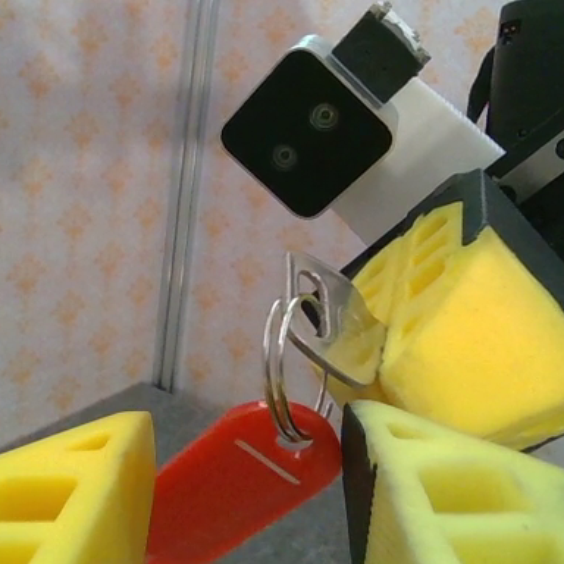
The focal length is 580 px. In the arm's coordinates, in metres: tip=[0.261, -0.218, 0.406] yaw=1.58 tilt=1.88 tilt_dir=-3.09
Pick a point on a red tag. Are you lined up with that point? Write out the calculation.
Red tag: pixel (235, 481)
Where the gripper would land if it went straight down: (250, 461)
Gap right in the image ≈ -0.002 m
Gap up in the image ≈ -0.004 m
Image right, in the arm's axes = (cos(yaw), sin(yaw)) = (cos(1.58), sin(1.58)) = (-0.009, 1.000)
Image up, in the arm's axes = (-sin(yaw), cos(yaw)) = (-1.000, -0.009)
Move = gap right × image right + gap up × image up = -0.002 × (-0.009, 1.000) + (-0.004) × (-1.000, -0.009) = (0.004, -0.002) m
New position = tip + move = (0.261, -0.218) + (0.004, -0.002) = (0.265, -0.220) m
Length of the move = √(0.004² + (-0.002)²) = 0.004 m
Lined up (within 0.02 m)? 0.004 < 0.02, so yes
